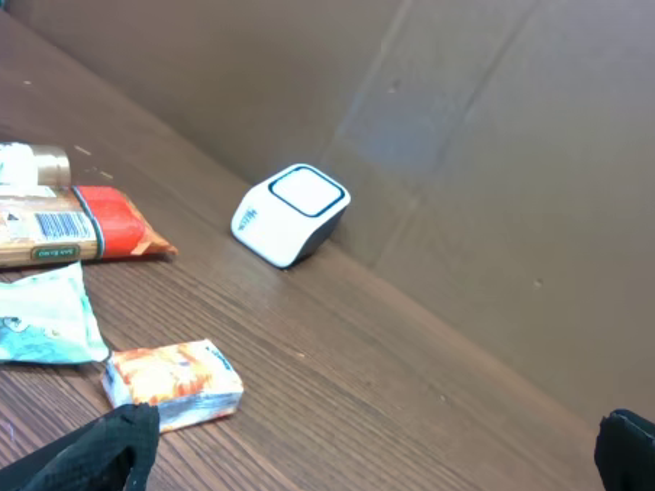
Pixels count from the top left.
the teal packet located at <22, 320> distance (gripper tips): 27.1cm.
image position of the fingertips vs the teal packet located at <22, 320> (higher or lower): Lower.
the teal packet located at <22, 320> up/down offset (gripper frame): Down by 7.4cm.
